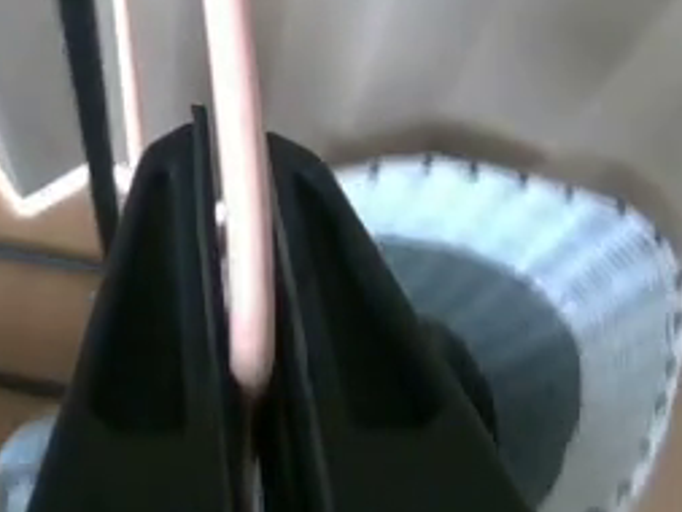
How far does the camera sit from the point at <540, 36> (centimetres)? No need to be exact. 80 centimetres
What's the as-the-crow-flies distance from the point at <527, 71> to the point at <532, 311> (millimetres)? 243 millimetres
